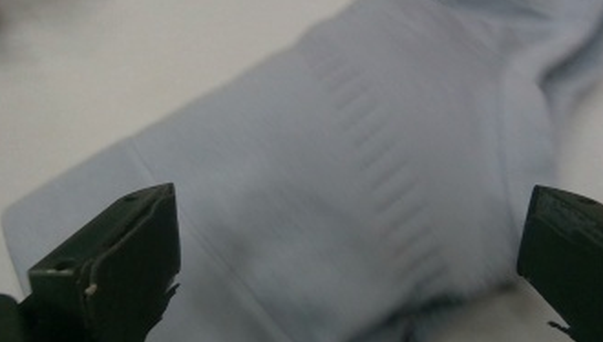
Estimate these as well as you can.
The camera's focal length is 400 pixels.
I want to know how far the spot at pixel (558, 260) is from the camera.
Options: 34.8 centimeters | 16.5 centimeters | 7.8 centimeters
7.8 centimeters
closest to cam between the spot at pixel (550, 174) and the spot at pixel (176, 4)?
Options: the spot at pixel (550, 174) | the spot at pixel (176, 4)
the spot at pixel (550, 174)
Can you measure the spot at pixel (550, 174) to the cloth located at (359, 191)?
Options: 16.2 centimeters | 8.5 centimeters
8.5 centimeters
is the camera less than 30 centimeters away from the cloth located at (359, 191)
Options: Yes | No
Yes
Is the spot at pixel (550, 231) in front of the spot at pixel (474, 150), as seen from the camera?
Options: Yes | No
Yes
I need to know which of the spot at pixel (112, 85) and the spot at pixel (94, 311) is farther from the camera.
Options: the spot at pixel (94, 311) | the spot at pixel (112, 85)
the spot at pixel (112, 85)
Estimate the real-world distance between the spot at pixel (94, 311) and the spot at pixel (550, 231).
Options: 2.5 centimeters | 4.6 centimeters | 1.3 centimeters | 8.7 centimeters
8.7 centimeters
